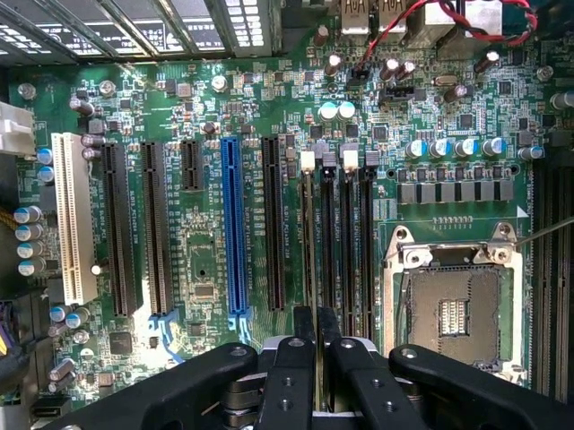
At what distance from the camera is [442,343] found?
19.3cm

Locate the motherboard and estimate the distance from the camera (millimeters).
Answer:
[203, 261], 192 millimeters

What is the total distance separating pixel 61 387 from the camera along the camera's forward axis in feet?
0.618

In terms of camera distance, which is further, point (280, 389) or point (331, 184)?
point (331, 184)

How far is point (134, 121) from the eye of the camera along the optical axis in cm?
18.7

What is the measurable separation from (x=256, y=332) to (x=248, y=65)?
0.473 ft

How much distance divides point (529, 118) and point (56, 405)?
29.9 cm

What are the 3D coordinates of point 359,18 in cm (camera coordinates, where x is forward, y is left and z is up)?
(16.8, -3.5, 9.7)

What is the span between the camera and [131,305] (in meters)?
0.186

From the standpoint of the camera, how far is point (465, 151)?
181mm

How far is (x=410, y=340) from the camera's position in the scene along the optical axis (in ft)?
0.632

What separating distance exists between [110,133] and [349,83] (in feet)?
0.422

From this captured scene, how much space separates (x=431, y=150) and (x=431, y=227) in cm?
4.1

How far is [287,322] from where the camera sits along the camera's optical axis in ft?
0.638

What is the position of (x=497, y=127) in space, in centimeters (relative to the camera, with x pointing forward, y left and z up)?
(18.8, -11.3, 4.9)

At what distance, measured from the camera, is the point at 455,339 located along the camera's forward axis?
0.193m

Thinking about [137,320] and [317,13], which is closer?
[317,13]

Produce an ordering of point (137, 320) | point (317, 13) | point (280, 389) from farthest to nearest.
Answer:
point (137, 320)
point (317, 13)
point (280, 389)
